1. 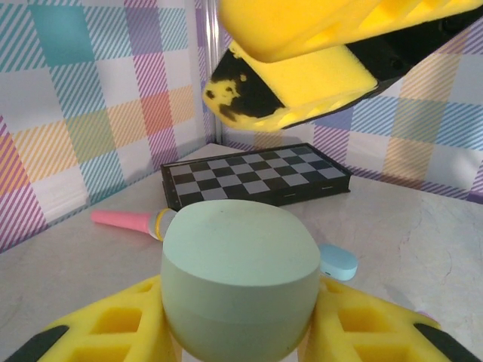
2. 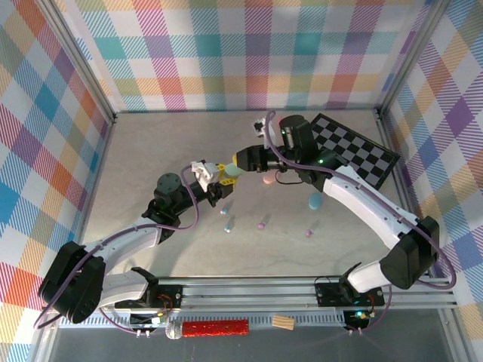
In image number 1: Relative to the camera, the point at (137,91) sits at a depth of 64.4 cm.
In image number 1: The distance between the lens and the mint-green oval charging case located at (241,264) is 6.1 cm.
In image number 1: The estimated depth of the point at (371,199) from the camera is 57.6 cm.
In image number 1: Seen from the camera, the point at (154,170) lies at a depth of 73.7 cm.
